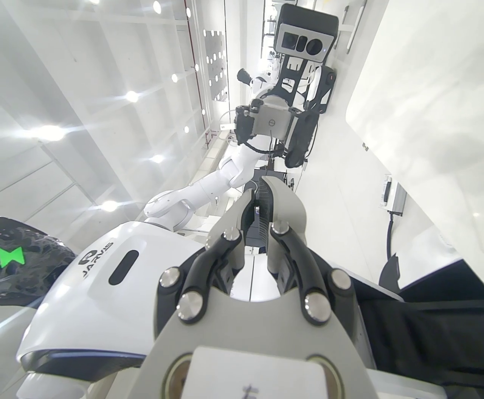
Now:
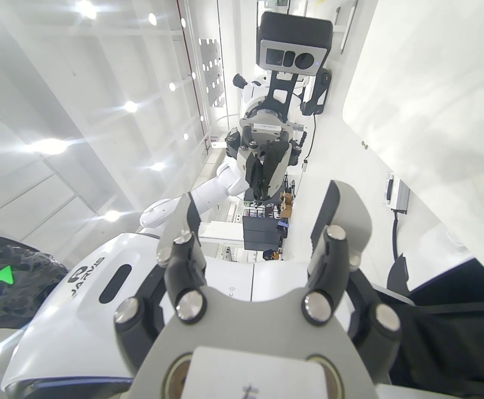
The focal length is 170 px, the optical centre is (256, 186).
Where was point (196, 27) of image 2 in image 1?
[202, 17]
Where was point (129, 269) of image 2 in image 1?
[136, 255]
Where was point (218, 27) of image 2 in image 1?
[224, 19]
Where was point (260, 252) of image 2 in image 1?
[256, 248]
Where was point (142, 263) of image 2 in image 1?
[148, 250]
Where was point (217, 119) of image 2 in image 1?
[219, 114]
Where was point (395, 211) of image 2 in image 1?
[391, 213]
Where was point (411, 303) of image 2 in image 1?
[401, 300]
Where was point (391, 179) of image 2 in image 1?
[389, 181]
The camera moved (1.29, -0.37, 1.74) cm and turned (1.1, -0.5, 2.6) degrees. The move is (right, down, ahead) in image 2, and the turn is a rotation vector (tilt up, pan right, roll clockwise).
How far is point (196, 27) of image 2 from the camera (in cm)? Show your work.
Same point in image 1: (202, 17)
Lens distortion: small
Corrected for the turn = (202, 17) rotated by (-1.1, 0.5, -2.6) degrees = (197, 26)
Shift in x = 197 - 196 = 1 px, too small to triangulate
Depth by eye: about 592.4 cm
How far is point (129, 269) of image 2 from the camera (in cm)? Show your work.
Same point in image 1: (136, 255)
Lens distortion: small
Corrected for the turn = (136, 255) rotated by (-1.1, 0.5, -2.6) degrees = (141, 264)
Shift in x = 141 - 129 = 12 px
Pixels from centre = 141 - 256 = -115 px
Depth = (focal length * move right - pixels from centre * move ahead) / shift = (170 * 1.29 - (-115) * 1.74) / 12 = (219.3 - (-200.1)) / 12 = 419.4 / 12 = 34.9 cm
